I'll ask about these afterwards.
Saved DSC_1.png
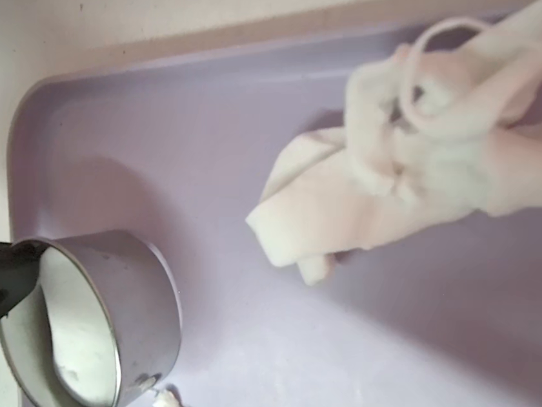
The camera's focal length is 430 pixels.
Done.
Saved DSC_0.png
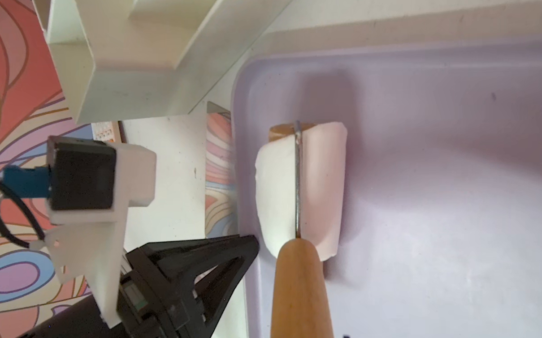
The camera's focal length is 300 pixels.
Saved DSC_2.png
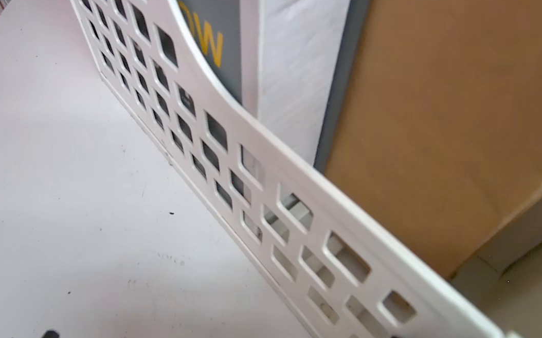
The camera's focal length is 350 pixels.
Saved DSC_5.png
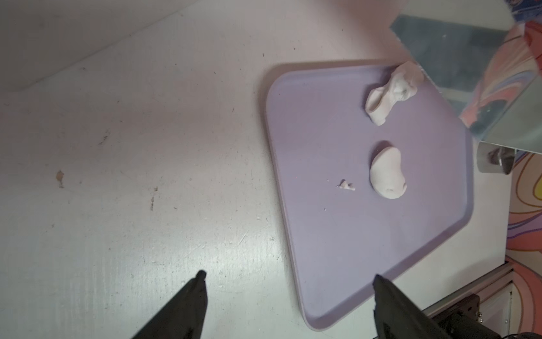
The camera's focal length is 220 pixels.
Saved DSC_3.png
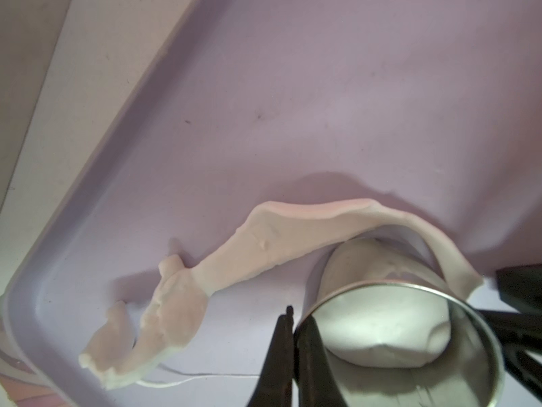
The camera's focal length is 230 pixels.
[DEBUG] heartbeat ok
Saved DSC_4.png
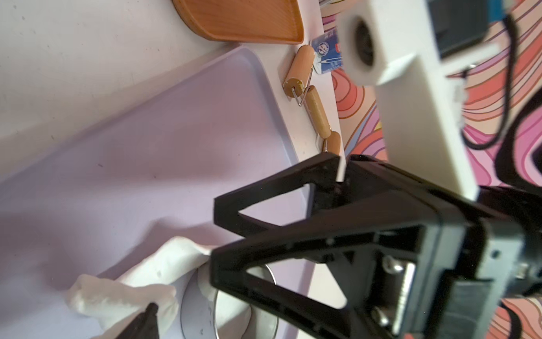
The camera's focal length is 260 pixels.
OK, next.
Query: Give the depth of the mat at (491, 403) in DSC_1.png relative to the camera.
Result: I'd say 12.2 cm.
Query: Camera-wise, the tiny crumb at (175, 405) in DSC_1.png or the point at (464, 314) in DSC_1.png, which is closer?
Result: The point at (464, 314) in DSC_1.png is nearer the lens.
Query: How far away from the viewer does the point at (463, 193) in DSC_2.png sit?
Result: The camera is 11.9 cm from the point at (463, 193) in DSC_2.png.
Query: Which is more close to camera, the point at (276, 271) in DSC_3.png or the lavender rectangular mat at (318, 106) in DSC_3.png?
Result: The nearer one is the lavender rectangular mat at (318, 106) in DSC_3.png.
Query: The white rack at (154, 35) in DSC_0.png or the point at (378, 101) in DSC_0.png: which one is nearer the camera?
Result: the point at (378, 101) in DSC_0.png
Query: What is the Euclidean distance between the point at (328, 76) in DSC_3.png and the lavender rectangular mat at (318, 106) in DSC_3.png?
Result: Roughly 1.2 cm in a straight line.
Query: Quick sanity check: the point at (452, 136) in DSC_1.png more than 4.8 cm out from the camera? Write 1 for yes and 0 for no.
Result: 1
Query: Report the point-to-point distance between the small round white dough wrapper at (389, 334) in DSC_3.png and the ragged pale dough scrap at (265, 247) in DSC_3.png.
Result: I get 7.0 cm.
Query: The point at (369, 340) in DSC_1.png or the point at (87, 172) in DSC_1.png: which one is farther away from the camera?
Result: The point at (87, 172) in DSC_1.png is farther.
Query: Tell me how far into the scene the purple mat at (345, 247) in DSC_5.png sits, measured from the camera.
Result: It's roughly 26.2 cm from the lens.
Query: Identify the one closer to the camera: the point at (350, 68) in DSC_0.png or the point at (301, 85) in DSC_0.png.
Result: The point at (350, 68) in DSC_0.png sits closer.
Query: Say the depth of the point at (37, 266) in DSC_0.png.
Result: Close to 62.6 cm.
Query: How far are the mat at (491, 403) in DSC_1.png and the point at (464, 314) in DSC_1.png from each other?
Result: Close to 2.3 cm.
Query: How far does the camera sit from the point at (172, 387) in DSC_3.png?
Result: 14.9 cm from the camera.
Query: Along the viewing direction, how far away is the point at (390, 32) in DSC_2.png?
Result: Looks like 10.8 cm.
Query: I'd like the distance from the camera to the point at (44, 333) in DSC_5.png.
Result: It's 16.0 cm away.
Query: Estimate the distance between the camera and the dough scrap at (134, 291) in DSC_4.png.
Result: I'd say 12.4 cm.
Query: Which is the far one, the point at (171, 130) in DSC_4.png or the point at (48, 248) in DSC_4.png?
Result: It's the point at (171, 130) in DSC_4.png.
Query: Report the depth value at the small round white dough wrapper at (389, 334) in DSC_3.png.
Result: 10.3 cm, roughly.
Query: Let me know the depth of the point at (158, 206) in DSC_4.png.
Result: Depth: 16.9 cm.
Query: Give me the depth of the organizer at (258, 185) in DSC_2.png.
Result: Approximately 12.0 cm.
